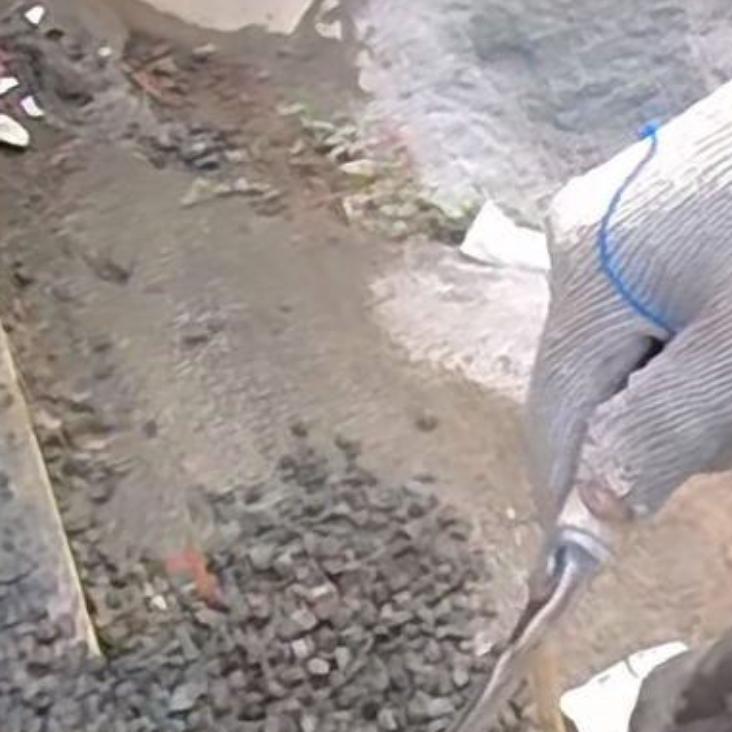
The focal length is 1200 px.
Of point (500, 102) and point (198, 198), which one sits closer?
point (198, 198)

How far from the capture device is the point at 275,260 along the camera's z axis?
1.90m

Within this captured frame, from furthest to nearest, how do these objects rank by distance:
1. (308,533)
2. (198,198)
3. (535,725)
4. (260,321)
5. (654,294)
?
1. (198,198)
2. (260,321)
3. (308,533)
4. (535,725)
5. (654,294)

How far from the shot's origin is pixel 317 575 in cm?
142.8

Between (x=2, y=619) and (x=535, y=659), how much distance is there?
0.58m

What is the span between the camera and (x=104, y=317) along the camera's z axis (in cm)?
170.8

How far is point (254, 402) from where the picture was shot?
1.63m

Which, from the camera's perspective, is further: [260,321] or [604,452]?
[260,321]

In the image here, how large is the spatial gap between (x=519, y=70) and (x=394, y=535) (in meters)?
1.07

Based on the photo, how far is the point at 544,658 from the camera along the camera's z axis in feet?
4.41

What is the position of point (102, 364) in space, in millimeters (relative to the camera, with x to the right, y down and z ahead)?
(-364, -3, 1640)

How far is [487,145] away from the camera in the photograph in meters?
2.14

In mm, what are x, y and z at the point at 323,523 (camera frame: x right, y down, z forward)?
(-53, 194, 1489)

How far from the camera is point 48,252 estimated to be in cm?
176.6

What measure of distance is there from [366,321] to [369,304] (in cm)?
4.8

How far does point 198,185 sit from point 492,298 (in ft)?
1.73

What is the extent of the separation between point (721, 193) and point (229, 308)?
4.858 ft

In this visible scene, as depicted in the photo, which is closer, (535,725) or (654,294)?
(654,294)

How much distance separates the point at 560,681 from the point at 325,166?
1.04 metres

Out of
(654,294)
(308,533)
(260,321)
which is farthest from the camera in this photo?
(260,321)

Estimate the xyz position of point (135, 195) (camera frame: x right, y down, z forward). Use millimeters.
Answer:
(-377, -280, 1938)

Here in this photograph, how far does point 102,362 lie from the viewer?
5.384 ft

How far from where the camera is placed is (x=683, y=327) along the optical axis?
33.0cm
